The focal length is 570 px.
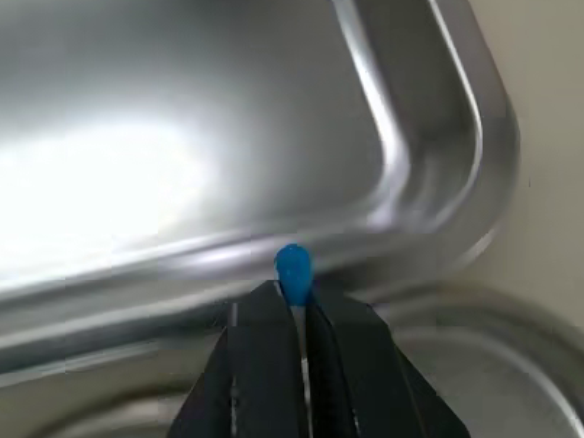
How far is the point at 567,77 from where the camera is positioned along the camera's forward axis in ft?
0.64

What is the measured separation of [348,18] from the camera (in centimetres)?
19.8

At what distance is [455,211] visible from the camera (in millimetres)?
153

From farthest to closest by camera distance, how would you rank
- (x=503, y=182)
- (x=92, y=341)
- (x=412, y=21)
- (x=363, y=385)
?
(x=412, y=21)
(x=503, y=182)
(x=92, y=341)
(x=363, y=385)

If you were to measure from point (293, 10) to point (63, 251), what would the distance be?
4.34 inches

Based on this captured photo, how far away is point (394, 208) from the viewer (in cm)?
16.5

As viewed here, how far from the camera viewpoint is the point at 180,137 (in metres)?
0.17

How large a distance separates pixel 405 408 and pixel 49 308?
0.337 feet

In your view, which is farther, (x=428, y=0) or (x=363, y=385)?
(x=428, y=0)

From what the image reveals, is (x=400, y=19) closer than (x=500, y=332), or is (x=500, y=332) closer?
(x=500, y=332)

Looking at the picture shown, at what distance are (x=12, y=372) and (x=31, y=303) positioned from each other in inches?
0.74

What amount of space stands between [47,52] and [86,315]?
93 millimetres

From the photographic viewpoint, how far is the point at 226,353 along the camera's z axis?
0.07 meters

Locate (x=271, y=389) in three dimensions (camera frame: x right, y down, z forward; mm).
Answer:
(-3, 20, 66)

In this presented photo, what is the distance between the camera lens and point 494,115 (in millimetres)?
162

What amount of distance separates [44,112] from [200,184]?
0.176 feet

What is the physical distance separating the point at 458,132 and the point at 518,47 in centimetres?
5.2

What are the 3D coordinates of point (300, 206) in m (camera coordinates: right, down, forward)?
(0.002, -0.003, 0.168)

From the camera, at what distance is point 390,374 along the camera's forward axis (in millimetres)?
69

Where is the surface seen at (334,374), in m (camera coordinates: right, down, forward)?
(0.005, 0.020, 0.072)

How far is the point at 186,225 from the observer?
0.530 ft

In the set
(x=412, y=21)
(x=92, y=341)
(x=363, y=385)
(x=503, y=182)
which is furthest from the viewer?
(x=412, y=21)
